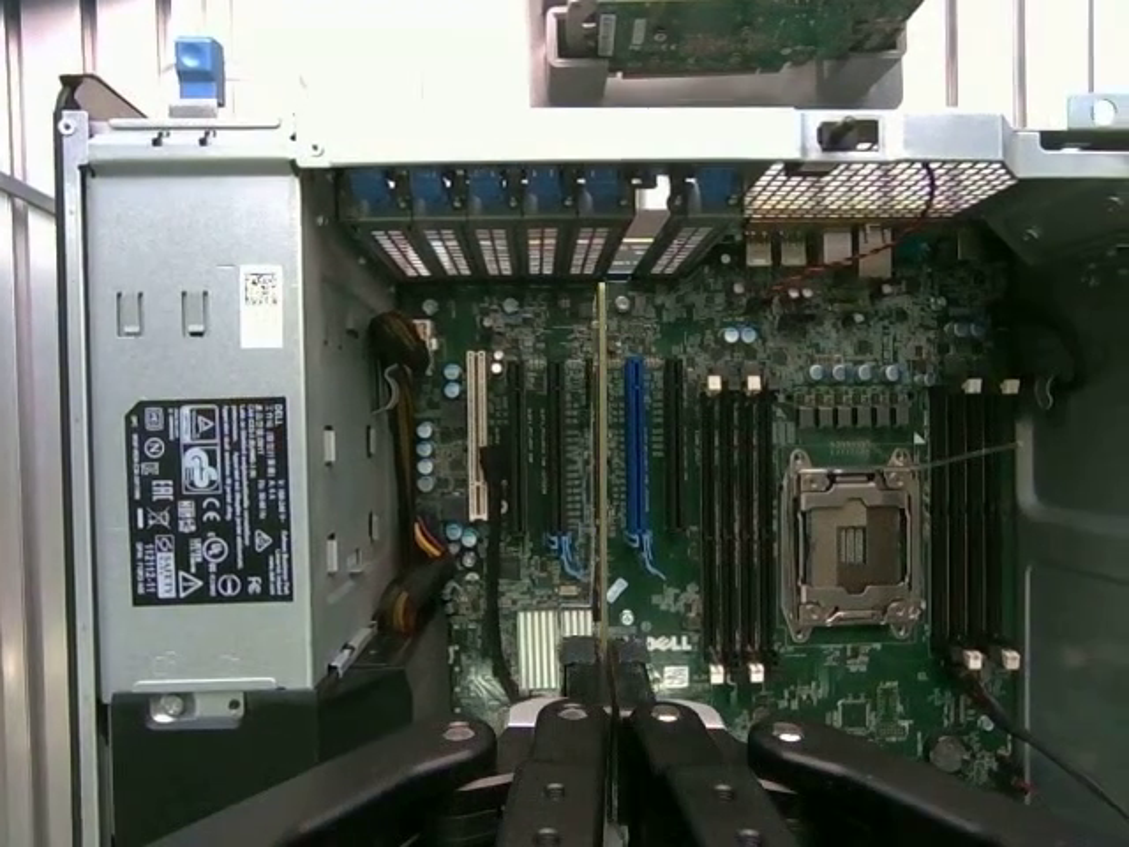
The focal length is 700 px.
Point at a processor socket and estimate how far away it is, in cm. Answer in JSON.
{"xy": [852, 519], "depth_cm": 37.1}
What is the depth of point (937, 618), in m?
0.374
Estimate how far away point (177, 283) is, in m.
0.217
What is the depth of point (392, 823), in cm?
8.5
